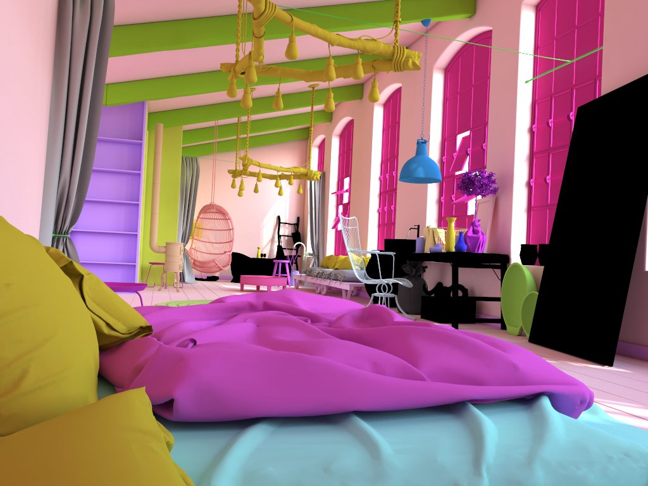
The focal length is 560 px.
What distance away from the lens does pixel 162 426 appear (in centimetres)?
120

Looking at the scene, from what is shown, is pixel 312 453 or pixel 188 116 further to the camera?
pixel 188 116

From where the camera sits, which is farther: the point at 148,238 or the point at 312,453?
the point at 148,238

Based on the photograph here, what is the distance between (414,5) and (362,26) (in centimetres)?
73

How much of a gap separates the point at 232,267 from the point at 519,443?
1217cm

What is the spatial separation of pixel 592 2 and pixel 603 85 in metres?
1.06

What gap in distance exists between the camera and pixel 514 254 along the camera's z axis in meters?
6.14

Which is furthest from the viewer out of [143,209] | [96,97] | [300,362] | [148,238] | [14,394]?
[148,238]

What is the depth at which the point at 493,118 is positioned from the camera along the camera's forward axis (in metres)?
6.56

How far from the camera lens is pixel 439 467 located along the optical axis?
134 cm

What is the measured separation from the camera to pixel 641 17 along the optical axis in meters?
4.58

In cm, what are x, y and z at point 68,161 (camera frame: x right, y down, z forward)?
(-187, -65, 411)

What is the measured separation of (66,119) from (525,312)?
4351mm

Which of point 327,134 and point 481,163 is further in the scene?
point 327,134

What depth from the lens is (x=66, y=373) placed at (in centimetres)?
127

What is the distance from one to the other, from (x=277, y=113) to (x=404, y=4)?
574 centimetres

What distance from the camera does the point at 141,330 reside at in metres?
2.06

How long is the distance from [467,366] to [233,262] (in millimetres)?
11778

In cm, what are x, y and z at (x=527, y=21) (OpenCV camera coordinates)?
(225, -251, 619)

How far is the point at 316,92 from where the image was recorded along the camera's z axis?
10684mm

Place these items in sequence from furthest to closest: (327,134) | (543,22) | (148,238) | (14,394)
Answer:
1. (327,134)
2. (148,238)
3. (543,22)
4. (14,394)

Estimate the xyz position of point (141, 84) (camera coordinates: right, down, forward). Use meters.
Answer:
(-2.56, -2.31, 7.86)

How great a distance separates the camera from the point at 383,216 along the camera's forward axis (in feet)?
33.5
